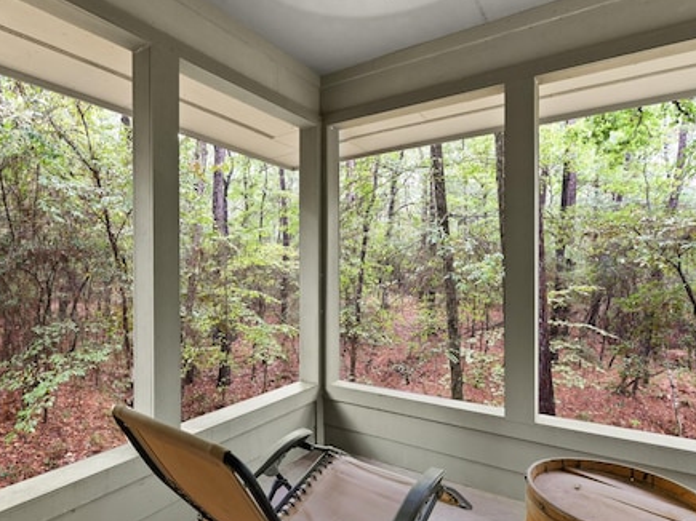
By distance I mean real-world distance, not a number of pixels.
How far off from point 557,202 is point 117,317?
5426 millimetres

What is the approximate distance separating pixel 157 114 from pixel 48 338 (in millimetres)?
2677

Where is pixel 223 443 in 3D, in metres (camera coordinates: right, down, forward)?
(-0.77, 1.11, 2.23)

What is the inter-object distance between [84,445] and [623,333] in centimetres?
586

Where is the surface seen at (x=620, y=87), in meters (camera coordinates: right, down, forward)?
(1.87, -1.20, 3.05)

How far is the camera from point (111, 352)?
3.75 m

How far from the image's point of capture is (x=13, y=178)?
3.13 meters

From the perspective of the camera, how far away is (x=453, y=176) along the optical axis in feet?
18.6

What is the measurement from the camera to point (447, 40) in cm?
284

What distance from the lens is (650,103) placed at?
3282mm

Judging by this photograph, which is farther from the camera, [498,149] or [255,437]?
[498,149]

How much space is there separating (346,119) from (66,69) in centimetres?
196

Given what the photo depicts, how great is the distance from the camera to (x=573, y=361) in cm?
511

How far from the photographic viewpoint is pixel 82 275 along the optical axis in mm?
3534

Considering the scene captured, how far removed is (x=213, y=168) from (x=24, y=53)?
320cm

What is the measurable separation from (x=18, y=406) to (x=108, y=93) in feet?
9.25

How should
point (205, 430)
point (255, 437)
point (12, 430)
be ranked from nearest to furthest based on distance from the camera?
point (205, 430) < point (255, 437) < point (12, 430)

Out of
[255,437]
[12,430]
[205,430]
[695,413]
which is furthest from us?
[695,413]

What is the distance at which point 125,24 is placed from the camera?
1867mm

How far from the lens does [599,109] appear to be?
3.33m

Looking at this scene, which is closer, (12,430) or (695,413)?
(12,430)

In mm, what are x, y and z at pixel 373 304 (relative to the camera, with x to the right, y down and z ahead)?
(318, 652, 5646)

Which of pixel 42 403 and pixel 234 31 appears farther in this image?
pixel 42 403
